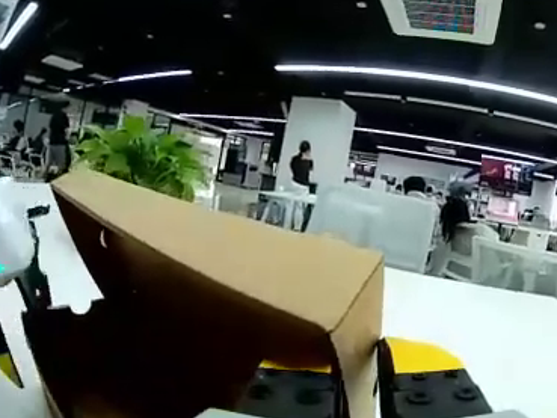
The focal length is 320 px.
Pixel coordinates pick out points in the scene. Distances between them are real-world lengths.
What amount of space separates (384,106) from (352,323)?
4846 mm

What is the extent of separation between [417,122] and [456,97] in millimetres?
726

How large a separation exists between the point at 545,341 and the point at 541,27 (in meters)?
2.677

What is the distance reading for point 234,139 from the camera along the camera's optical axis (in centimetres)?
508.4

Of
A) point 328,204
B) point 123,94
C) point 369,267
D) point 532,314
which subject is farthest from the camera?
point 123,94

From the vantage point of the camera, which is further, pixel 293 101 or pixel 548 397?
pixel 293 101

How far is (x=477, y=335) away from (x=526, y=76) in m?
3.402

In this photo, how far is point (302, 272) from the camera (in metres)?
0.098

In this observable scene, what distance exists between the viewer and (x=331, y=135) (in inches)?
179.80

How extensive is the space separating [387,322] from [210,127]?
506.9 cm

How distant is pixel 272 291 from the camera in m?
0.089

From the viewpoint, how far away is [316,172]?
463.3 cm

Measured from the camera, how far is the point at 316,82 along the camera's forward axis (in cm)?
439.6

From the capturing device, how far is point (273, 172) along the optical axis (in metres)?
4.943

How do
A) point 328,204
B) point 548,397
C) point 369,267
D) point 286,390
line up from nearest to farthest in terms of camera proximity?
1. point 286,390
2. point 369,267
3. point 548,397
4. point 328,204

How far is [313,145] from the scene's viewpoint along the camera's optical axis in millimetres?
4639

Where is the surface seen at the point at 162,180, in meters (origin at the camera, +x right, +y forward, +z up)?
(-0.284, 0.732, 0.065)

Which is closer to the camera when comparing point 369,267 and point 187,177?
point 369,267

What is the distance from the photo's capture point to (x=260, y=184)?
4997 millimetres

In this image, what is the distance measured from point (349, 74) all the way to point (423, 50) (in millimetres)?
1298

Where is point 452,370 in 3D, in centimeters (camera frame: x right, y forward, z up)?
(4.6, 7.2, -4.7)

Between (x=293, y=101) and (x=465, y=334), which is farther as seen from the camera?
(x=293, y=101)

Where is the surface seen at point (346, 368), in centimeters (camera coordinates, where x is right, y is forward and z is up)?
(1.7, 8.1, -4.6)
